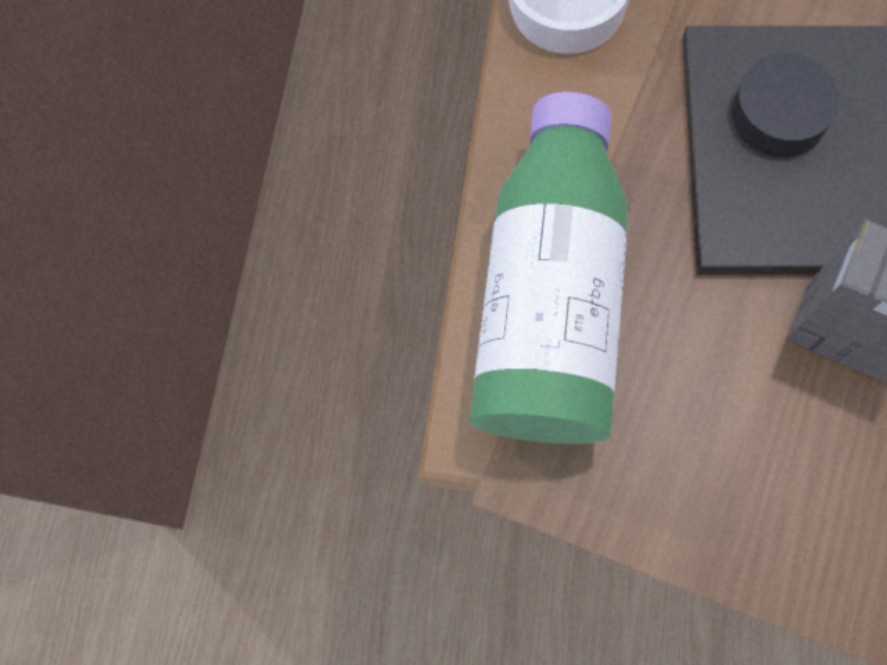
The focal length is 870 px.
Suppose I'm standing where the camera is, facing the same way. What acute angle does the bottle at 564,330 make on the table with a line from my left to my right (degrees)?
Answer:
82
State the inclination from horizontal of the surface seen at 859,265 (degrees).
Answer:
1
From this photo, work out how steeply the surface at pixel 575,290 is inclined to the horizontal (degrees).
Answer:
18
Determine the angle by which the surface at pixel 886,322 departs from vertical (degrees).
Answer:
0
